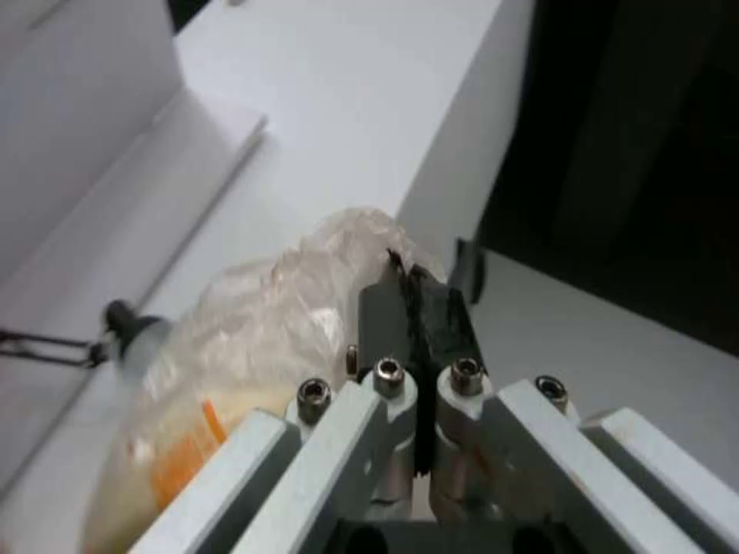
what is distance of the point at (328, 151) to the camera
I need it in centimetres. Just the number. 114.4
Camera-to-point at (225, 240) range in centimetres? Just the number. 106.4
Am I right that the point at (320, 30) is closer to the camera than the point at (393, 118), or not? No
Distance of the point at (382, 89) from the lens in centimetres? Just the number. 122.5
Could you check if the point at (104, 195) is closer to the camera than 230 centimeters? Yes
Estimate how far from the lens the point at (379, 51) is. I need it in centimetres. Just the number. 131.0
